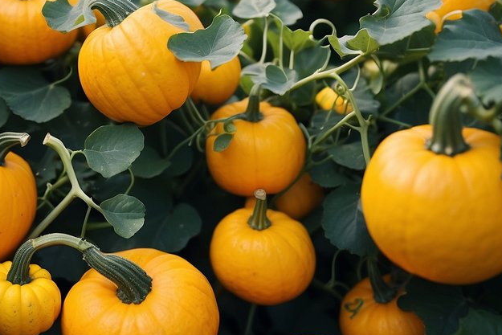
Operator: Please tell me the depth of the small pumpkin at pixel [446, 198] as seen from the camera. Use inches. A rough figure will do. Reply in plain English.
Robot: Looking through the camera, the small pumpkin at pixel [446, 198] is about 42 inches away.
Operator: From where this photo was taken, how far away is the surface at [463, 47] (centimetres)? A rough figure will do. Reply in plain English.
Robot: The z-distance from the camera to the surface at [463, 47] is 116 centimetres.
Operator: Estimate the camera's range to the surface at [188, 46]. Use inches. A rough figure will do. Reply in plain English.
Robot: The surface at [188, 46] lies at roughly 48 inches from the camera.
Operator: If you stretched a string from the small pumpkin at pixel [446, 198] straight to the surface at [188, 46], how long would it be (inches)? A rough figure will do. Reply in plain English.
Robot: The actual distance between the small pumpkin at pixel [446, 198] and the surface at [188, 46] is close to 12 inches.
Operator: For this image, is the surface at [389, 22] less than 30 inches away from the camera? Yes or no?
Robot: No
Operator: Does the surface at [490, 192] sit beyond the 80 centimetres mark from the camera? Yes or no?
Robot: Yes
